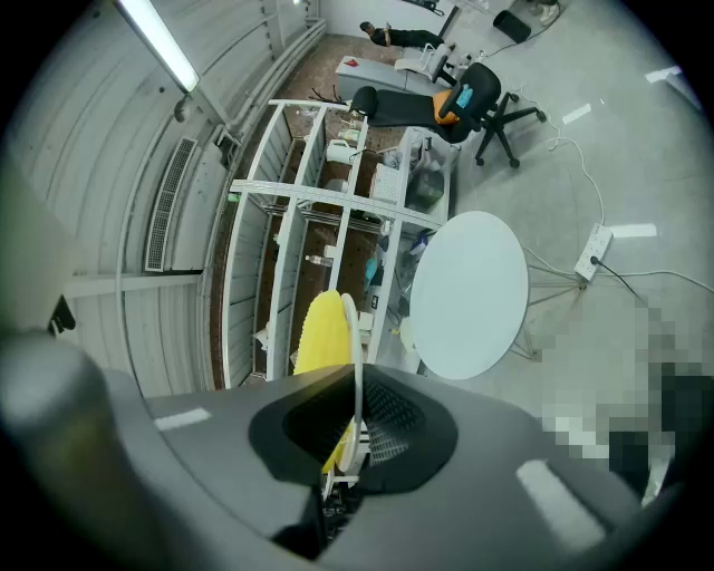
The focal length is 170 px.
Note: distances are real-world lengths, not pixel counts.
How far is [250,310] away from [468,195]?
240.3 centimetres

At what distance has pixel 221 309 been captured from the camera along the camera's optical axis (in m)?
1.706

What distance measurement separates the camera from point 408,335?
47.03 inches

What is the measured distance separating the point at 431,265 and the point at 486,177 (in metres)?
1.129

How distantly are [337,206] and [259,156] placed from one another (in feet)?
3.028

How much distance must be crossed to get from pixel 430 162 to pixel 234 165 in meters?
2.138

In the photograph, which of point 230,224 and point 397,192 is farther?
point 230,224

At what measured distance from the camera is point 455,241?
0.484 metres

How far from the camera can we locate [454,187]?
4.664ft

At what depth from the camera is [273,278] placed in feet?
5.740

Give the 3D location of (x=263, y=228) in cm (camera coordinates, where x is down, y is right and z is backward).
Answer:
(-59.1, -102.5, -161.1)

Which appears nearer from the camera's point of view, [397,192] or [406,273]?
[397,192]

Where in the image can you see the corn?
(321, 331)

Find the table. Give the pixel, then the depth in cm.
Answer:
(469, 296), 40.9 cm

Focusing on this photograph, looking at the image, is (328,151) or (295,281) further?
(295,281)

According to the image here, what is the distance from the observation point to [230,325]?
1.220 meters

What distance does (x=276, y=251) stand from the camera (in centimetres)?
126.9

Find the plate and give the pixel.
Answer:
(357,368)

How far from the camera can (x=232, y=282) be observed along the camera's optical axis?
1.212m

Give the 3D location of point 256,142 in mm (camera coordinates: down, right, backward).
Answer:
(-1812, -1334, -1580)
